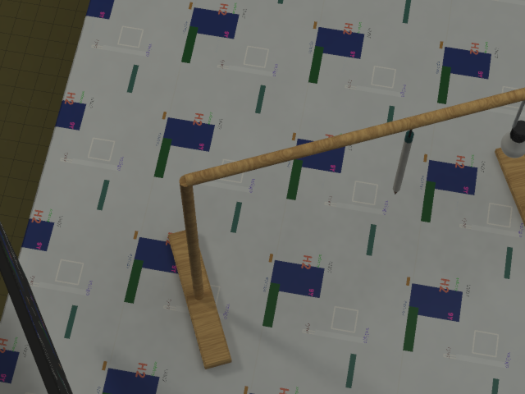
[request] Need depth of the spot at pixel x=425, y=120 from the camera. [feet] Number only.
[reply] 3.7
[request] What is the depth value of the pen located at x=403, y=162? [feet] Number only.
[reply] 3.9
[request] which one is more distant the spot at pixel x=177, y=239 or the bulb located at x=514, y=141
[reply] spot at pixel x=177, y=239
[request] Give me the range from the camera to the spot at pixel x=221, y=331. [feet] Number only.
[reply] 4.5
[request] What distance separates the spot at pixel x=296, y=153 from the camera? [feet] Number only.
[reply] 3.6
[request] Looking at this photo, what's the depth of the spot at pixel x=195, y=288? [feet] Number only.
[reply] 4.4
